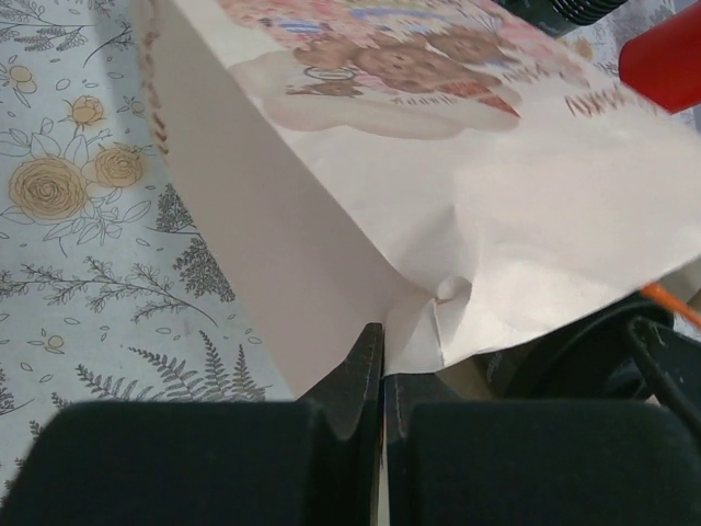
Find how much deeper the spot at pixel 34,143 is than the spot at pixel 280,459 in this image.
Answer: around 27.2 cm
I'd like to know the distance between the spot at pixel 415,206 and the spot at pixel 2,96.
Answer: around 29.5 cm
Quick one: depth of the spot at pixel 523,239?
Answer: around 12.7 cm
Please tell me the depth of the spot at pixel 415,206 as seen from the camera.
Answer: around 13.2 cm
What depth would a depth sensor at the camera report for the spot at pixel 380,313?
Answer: around 13.1 cm
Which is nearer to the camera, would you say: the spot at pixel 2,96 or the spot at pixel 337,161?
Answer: the spot at pixel 337,161
